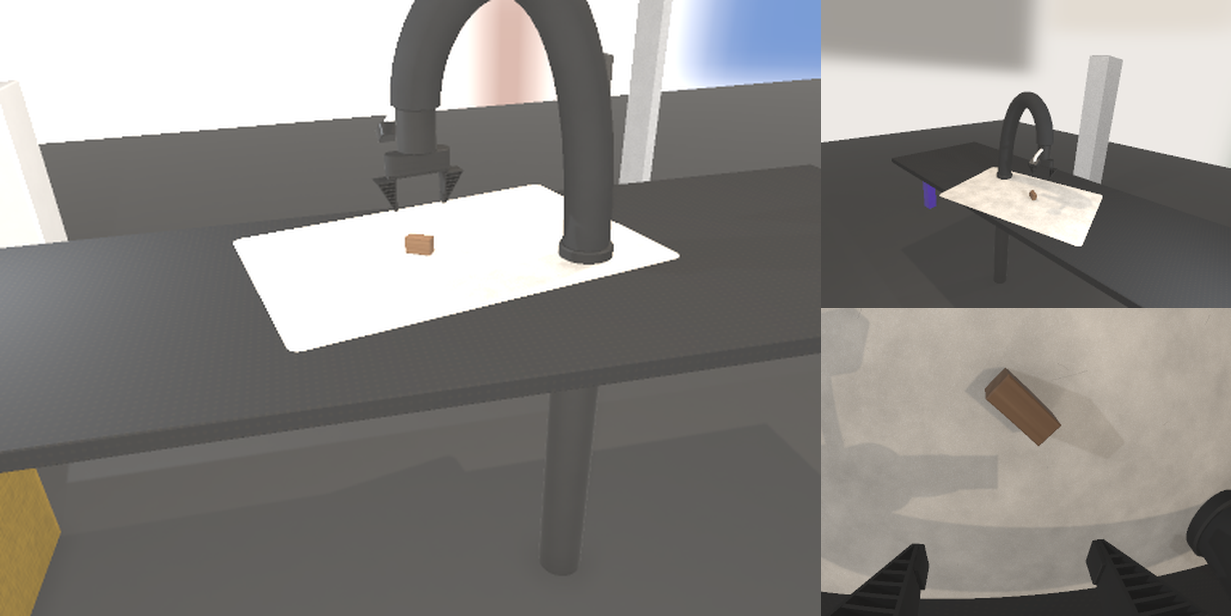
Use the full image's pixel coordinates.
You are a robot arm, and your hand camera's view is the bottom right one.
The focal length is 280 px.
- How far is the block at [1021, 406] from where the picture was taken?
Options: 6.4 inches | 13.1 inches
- 6.4 inches
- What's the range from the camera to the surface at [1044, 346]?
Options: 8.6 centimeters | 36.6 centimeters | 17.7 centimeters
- 17.7 centimeters
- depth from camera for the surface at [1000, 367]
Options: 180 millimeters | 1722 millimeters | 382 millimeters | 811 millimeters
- 180 millimeters
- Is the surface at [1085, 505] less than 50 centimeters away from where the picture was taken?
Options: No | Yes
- Yes
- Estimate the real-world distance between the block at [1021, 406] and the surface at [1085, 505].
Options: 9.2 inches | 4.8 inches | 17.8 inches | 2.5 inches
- 4.8 inches
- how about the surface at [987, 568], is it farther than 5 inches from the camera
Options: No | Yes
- Yes
